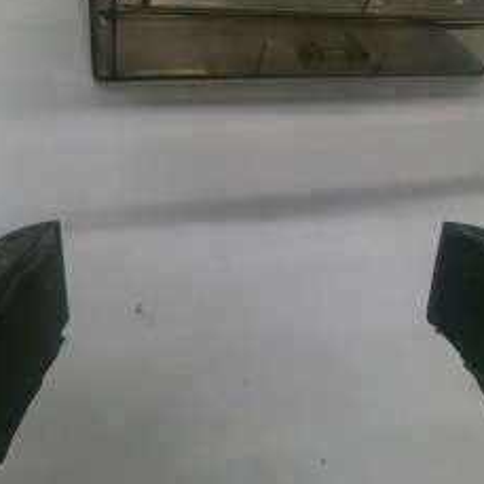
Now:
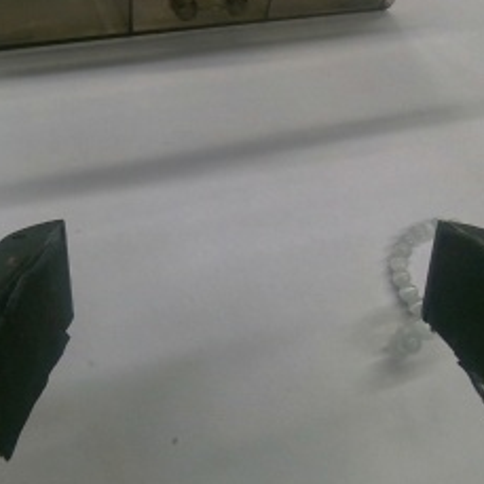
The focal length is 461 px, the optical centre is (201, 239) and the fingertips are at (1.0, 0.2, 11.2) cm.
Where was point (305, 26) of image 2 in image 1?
[411, 84]
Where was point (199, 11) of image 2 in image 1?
[325, 63]
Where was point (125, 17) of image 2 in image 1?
[254, 61]
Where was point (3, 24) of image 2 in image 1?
[149, 57]
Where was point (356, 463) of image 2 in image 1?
out of view
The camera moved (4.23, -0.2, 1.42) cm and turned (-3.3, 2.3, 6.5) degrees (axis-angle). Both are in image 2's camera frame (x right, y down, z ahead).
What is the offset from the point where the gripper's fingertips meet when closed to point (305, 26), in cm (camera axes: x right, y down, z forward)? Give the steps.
In image 1: (411, 84)
Lens distortion: small
With the camera's turn undone = (411, 84) rotated by (3.3, -2.3, -6.5) degrees = (373, 35)
Shift in x = 373 − 305 = 68 px
Pixels from centre = 373 − 201 = 172 px
Depth = (focal length × move right − pixels from centre × move ahead) / shift = (461 × 4.23 − 172 × 1.42) / 68 = (1950.03 − 244.24) / 68 = 1705.79 / 68 = 25.1 cm
Right of the camera = (x − centre x) × depth / focal length = (305 − 201) × 25.1 / 461 = 5.7 cm
Down from the camera = (y − centre y) × depth / focal length = (26 − 239) × 25.1 / 461 = -11.6 cm
From the fingertips = (right, down, depth) − fingertips = (5.7, -11.6, 25.1) − (1.0, 0.2, 11.2) = (4.7, -11.8, 13.9) cm
Between the fingers? no
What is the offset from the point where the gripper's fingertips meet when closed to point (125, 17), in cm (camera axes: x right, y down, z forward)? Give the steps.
In image 1: (254, 61)
Lens distortion: small
With the camera's turn undone = (254, 61) rotated by (3.3, -2.3, -6.5) degrees = (214, 26)
Shift in x = 214 − 125 = 89 px
Pixels from centre = 214 − 201 = 13 px
Depth = (focal length × move right − pixels from centre × move ahead) / shift = (461 × 4.23 − 13 × 1.42) / 89 = (1950.03 − 18.46) / 89 = 1931.57 / 89 = 21.7 cm
Right of the camera = (x − centre x) × depth / focal length = (125 − 201) × 21.7 / 461 = -3.6 cm
Down from the camera = (y − centre y) × depth / focal length = (17 − 239) × 21.7 / 461 = -10.4 cm
From the fingertips = (right, down, depth) − fingertips = (-3.6, -10.4, 21.7) − (1.0, 0.2, 11.2) = (-4.6, -10.6, 10.5) cm
Between the fingers? no
